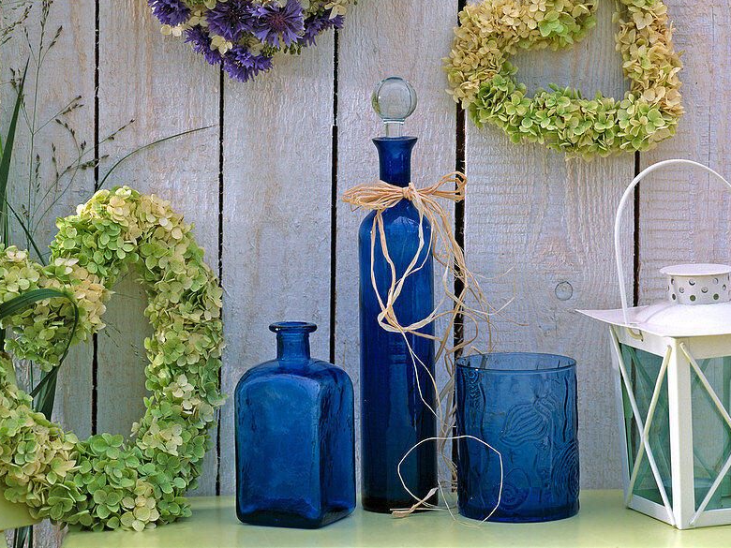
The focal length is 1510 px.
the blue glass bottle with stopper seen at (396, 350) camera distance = 1.20 metres.
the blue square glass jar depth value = 1.17 metres.
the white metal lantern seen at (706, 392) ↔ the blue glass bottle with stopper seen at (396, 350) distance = 0.24 metres.
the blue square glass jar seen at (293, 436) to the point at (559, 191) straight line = 0.32 metres.
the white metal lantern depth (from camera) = 1.16 metres.
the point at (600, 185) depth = 1.31 metres.
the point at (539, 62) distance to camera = 1.31 metres.
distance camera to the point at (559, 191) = 1.31 metres.
